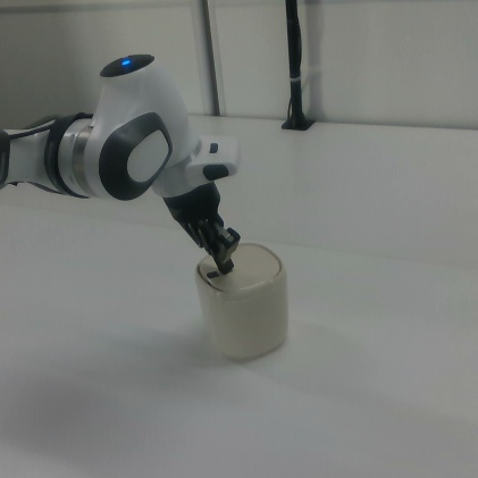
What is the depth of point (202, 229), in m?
0.97
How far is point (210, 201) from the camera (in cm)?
93.9
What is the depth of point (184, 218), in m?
0.94
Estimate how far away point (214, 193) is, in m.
0.94
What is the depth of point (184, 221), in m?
0.95
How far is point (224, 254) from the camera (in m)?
0.98
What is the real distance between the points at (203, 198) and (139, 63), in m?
0.20
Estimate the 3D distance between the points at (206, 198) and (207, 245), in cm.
9.1
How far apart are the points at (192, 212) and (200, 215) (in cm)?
1.2
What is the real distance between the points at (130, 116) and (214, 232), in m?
0.23
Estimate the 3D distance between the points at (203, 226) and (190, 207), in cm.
5.2
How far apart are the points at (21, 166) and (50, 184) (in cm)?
4.8
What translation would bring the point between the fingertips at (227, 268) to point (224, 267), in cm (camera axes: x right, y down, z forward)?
-0.6, -0.2, -1.6
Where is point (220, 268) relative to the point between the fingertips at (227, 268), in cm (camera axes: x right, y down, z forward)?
-1.1, 0.0, -1.4
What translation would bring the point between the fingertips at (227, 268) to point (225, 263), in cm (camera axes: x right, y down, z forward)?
-0.4, -0.7, -2.5
